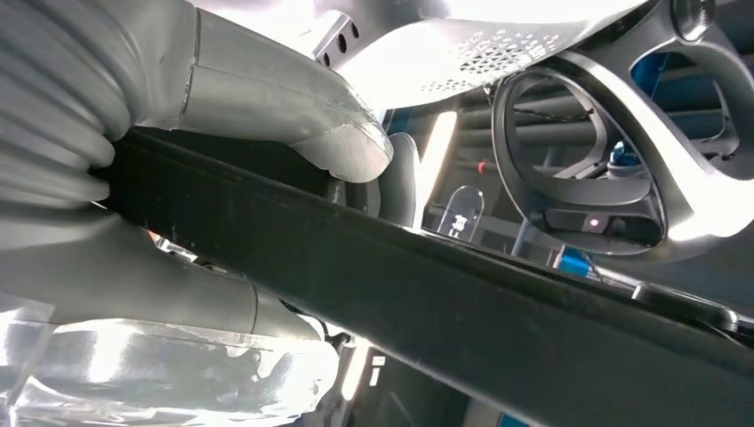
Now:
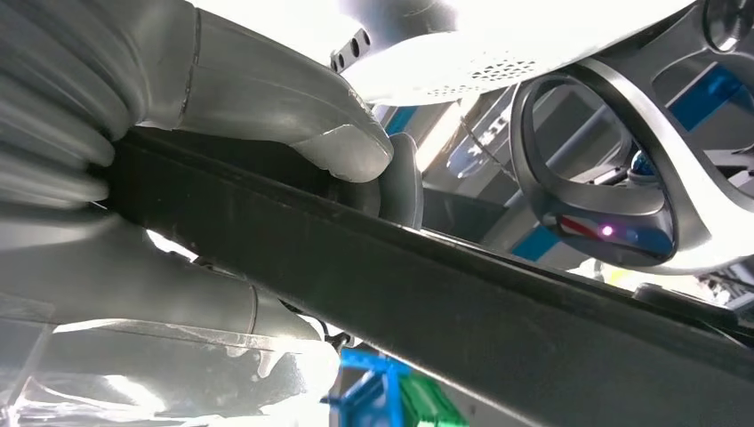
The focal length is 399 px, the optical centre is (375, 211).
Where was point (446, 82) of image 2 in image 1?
[433, 77]
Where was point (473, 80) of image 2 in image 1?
[461, 73]
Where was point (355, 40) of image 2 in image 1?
[342, 35]
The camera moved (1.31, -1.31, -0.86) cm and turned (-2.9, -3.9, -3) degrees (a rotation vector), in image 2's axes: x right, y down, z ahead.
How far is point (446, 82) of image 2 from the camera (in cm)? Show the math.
Match in image 1: (433, 77)
Lens distortion: small
Without the rotation = (433, 77) rotated by (2.9, 3.9, 3) degrees = (470, 56)
Shift in y = 56 − 82 = -26 px
Pixels from centre = 56 − 211 = -155 px
Depth = (focal length × move down − pixels from centre × move ahead) ÷ shift = (399 × (-1.31) − (-155) × (-0.86)) ÷ (-26) = (-522.69 − 133.3) ÷ (-26) = -655.99 ÷ (-26) = 25.2 cm
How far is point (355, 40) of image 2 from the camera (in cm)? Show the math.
Match in image 1: (342, 35)
Lens distortion: small
Without the rotation = (342, 35) rotated by (2.9, 3.9, 3) degrees = (379, 10)
Shift in y = 10 − 40 = -30 px
Pixels from centre = 10 − 211 = -201 px
Depth = (focal length × move down − pixels from centre × move ahead) ÷ shift = (399 × (-1.31) − (-201) × (-0.86)) ÷ (-30) = (-522.69 − 172.86) ÷ (-30) = -695.55 ÷ (-30) = 23.2 cm
